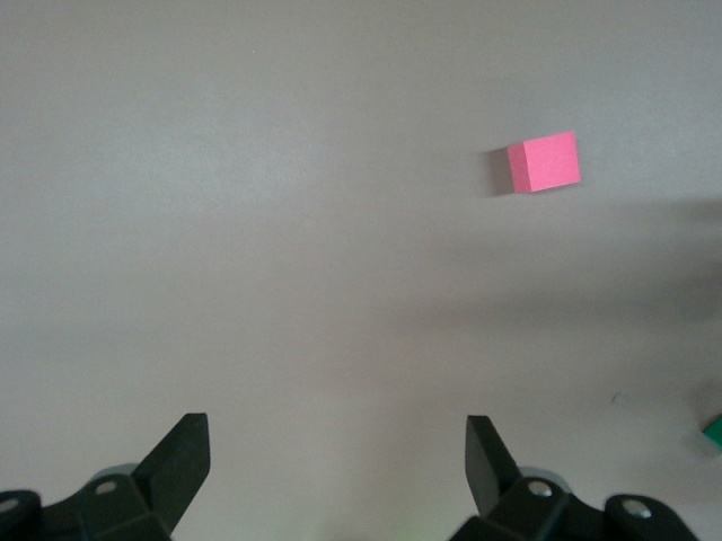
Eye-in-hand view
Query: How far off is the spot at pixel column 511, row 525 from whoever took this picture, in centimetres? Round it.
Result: 9
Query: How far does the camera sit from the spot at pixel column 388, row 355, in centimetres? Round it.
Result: 62
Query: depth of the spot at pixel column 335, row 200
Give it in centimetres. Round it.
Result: 58
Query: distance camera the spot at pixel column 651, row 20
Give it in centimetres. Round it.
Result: 54
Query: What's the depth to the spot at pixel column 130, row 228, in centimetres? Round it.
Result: 59
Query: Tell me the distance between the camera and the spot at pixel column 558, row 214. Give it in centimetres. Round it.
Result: 58
